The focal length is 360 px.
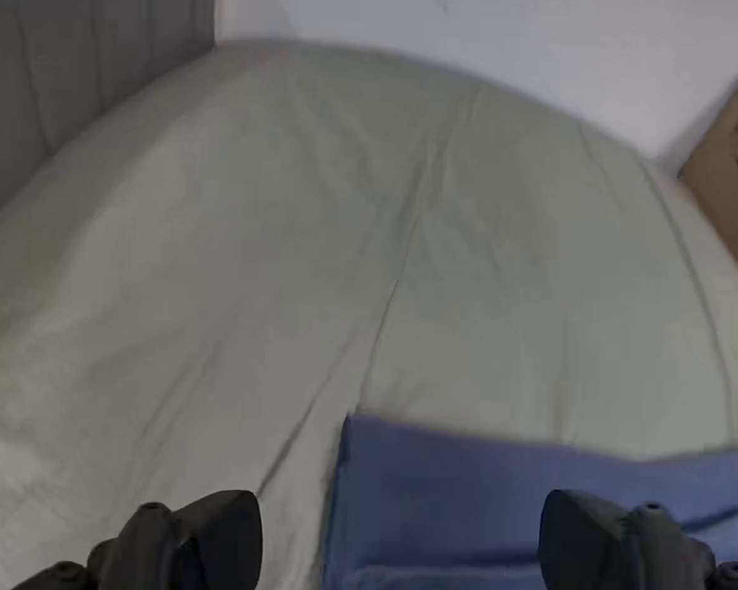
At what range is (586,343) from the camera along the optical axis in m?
0.307

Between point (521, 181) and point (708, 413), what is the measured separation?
0.406 meters

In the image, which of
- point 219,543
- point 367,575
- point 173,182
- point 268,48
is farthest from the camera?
point 268,48

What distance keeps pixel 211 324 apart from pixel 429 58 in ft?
3.069

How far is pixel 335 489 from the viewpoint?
19.6 cm

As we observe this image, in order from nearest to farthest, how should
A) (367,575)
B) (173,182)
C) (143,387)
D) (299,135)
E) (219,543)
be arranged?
1. (219,543)
2. (367,575)
3. (143,387)
4. (173,182)
5. (299,135)

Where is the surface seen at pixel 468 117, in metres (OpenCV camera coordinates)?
(0.175, -0.331, 0.594)

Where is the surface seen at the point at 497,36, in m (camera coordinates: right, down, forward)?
(0.317, -0.705, 0.762)

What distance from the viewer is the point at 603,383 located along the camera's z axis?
0.922ft

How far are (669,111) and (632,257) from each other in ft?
2.717

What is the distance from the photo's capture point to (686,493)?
0.215 meters

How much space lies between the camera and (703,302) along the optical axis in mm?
417

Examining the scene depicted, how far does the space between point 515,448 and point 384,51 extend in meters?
0.975

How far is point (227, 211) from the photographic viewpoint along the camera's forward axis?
13.29 inches

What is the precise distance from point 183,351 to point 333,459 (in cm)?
13.5

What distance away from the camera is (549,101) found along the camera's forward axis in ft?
2.841

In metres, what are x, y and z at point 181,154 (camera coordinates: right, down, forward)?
(-0.237, -0.182, 0.396)

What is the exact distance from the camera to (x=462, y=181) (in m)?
0.439

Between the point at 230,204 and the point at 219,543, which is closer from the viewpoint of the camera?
the point at 219,543

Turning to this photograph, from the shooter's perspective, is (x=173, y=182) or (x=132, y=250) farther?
(x=173, y=182)

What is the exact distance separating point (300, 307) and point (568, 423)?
0.785 ft

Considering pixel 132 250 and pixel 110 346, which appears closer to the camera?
pixel 110 346

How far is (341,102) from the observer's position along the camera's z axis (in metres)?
0.537
